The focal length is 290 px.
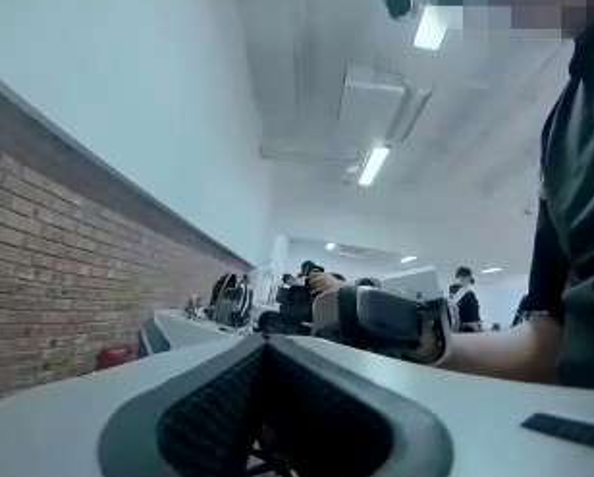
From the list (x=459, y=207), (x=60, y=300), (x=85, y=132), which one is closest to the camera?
(x=85, y=132)

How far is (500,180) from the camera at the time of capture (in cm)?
442.9

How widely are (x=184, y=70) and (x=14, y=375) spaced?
5.769 feet

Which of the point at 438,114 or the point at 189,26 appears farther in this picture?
the point at 438,114

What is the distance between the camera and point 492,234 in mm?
4798

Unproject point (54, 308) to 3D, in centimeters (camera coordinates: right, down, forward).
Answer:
(-102.0, 33.6, 101.4)

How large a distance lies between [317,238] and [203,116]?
11.443 feet

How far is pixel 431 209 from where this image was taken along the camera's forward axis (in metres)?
5.04

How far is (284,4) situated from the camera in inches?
77.64

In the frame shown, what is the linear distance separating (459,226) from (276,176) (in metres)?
3.37

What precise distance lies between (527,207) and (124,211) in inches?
242.52

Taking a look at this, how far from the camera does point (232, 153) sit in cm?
270.7

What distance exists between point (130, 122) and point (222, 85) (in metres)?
1.24

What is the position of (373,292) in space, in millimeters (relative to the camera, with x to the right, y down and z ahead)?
(56, 40, 215)

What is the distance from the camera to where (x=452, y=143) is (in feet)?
12.38

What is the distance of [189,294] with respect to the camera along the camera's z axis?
260.1 cm

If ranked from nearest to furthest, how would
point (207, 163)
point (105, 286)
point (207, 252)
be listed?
point (105, 286) < point (207, 163) < point (207, 252)

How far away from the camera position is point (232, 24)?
6.485ft

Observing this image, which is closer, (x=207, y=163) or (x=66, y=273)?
(x=66, y=273)

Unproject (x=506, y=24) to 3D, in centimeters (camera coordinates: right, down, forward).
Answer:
(188.6, -175.6, 186.8)

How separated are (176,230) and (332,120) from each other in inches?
98.24

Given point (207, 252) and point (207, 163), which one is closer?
point (207, 163)

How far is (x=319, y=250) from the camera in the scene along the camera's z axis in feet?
17.07
